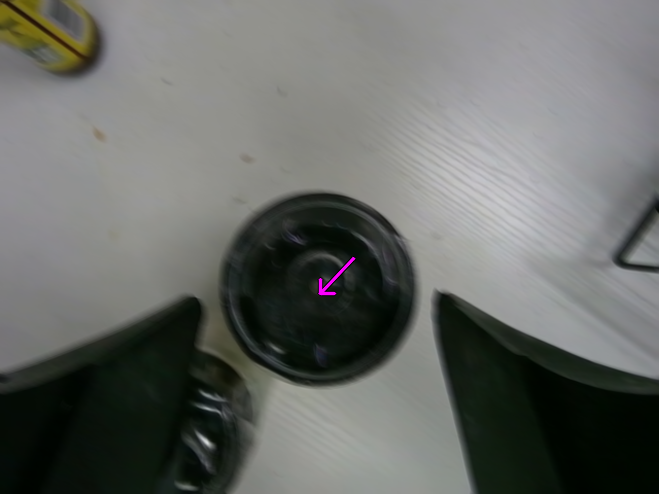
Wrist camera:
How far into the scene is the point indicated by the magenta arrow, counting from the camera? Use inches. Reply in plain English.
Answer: The depth is 5.2 inches.
